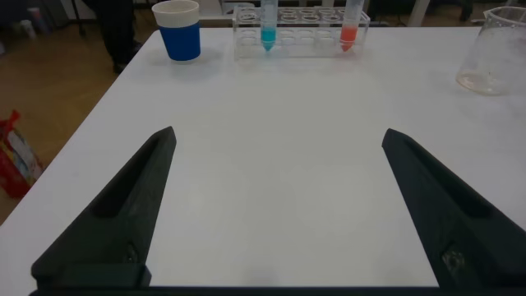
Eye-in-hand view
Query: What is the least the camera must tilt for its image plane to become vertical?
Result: Approximately 44°
